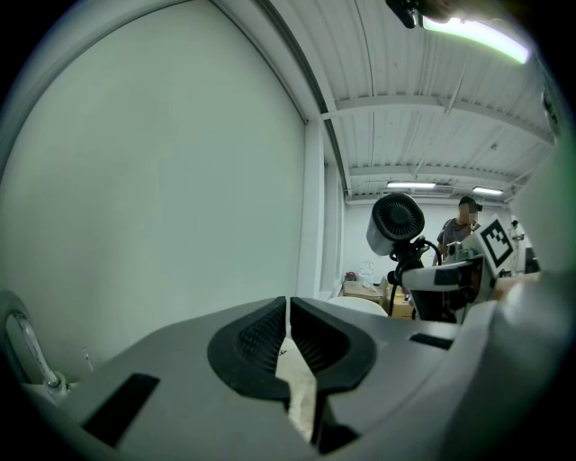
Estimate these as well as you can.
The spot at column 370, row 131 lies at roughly 171.8 centimetres from the camera.
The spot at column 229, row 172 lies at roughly 52.2 centimetres from the camera.
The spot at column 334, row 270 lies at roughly 217.3 centimetres from the camera.
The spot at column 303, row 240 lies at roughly 124.7 centimetres from the camera.
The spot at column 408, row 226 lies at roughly 13.3 centimetres from the camera.
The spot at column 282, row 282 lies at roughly 94.3 centimetres from the camera.
